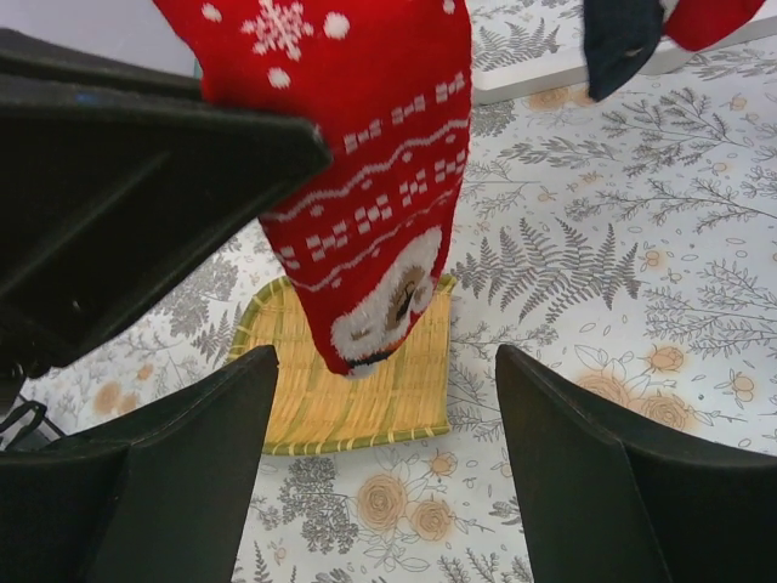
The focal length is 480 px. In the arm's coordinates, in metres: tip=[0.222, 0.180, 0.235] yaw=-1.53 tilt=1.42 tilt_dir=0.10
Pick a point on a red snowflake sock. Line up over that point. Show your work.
Red snowflake sock: at (376, 72)
Spot straight below the gripper: (517, 479)
Error right in the picture ≈ 0.025 m (measured parallel to the ground, though from here the point appears left of the landing spot)
Error up in the picture ≈ 0.047 m
Picture right, in the arm's axes = (cos(yaw), sin(yaw)) = (cos(-1.53), sin(-1.53)) = (0.041, -0.999)
Picture up, in the arm's axes = (-sin(yaw), cos(yaw)) = (0.999, 0.041)
Move = error right * picture right + error up * picture up = 0.025 * (0.041, -0.999) + 0.047 * (0.999, 0.041) = (0.048, -0.023) m
Goal = tip + move = (0.222, 0.180) + (0.048, -0.023) = (0.270, 0.157) m
Length of the move = sqrt(0.048^2 + (-0.023)^2) = 0.053 m
Lined up already (within 0.02 m)? 0.053 >= 0.02, so no
